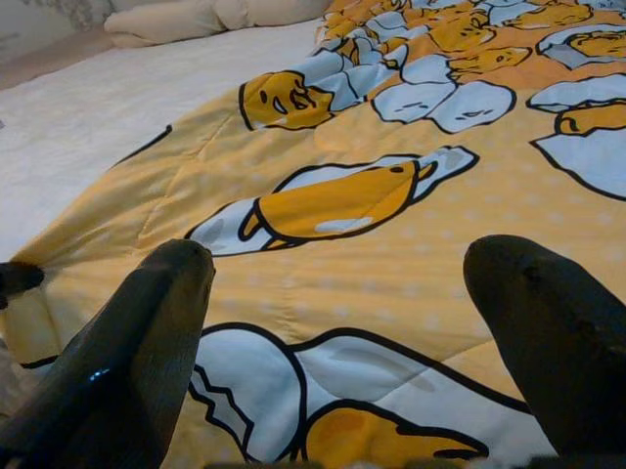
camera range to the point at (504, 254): 86 millimetres
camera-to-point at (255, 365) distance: 287 millimetres
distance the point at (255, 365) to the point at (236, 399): 30 millimetres
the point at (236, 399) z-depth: 290 millimetres
